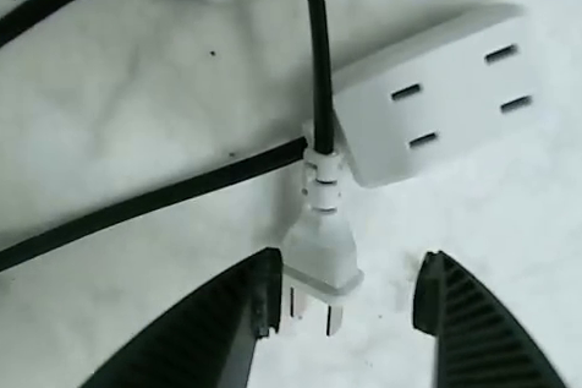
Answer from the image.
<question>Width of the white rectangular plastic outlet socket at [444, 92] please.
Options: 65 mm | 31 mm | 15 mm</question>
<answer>31 mm</answer>
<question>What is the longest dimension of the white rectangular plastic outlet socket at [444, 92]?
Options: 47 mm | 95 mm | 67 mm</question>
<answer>47 mm</answer>
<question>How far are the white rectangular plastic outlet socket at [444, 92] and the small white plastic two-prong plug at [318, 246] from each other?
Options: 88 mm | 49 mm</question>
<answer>49 mm</answer>
